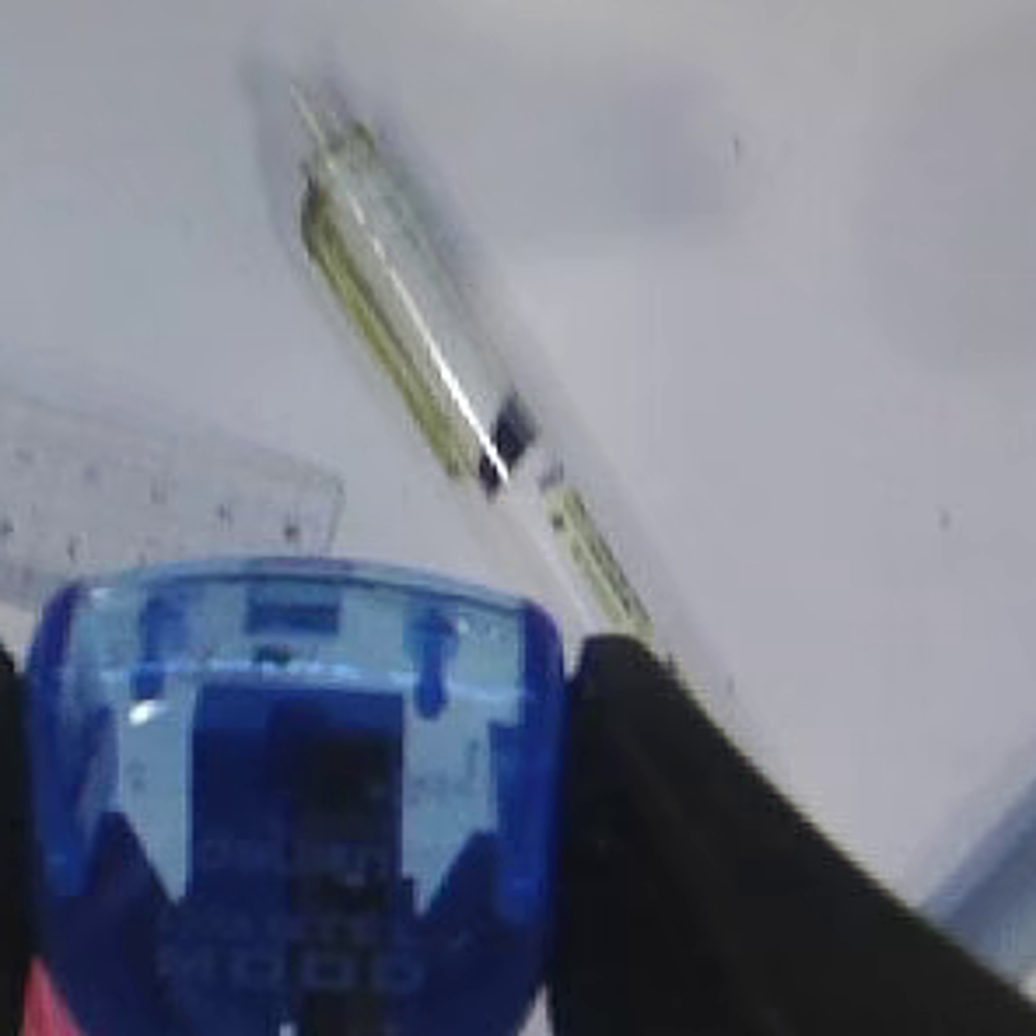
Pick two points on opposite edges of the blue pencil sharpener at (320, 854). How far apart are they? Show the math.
Actual size ≈ 3.2 cm
Opposite edges: (36, 854), (551, 854)
Apparent size = 551 - 36 = 515 px
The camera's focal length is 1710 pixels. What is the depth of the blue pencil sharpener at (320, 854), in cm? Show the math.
Depth = focal length · actual size / apparent size = 1710 · 3.2 / 515 = 10.6 cm
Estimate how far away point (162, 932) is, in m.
0.108
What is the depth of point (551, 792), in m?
0.106
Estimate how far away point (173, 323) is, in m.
0.252
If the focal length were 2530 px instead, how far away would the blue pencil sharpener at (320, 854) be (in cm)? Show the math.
Depth = focal length · actual size / apparent size = 2530 · 3.2 / 515 = 15.7 cm
